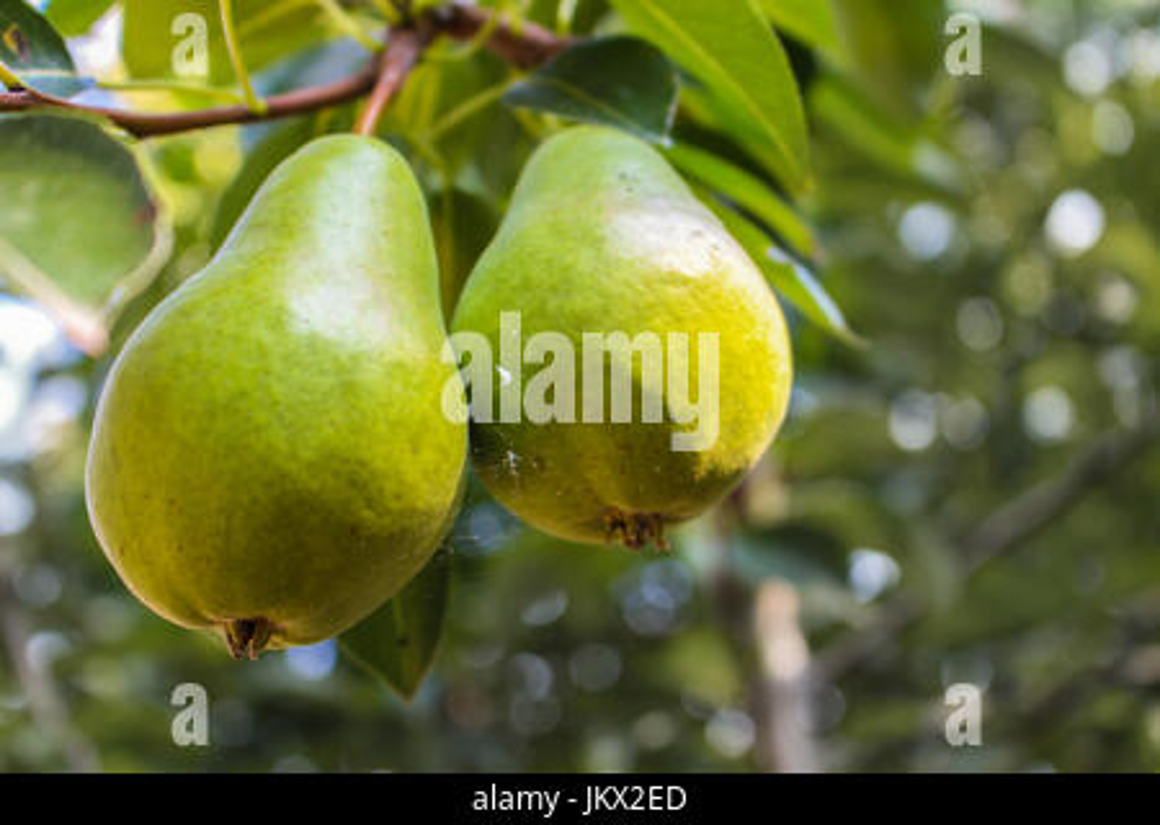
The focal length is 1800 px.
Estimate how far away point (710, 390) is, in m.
0.320
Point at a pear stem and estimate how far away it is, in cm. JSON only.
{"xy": [390, 76], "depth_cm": 37.0}
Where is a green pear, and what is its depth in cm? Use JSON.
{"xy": [287, 411], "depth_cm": 30.0}
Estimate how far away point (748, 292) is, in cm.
32.9
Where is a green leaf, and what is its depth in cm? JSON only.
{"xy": [607, 86], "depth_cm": 37.2}
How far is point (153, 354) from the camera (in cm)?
30.6
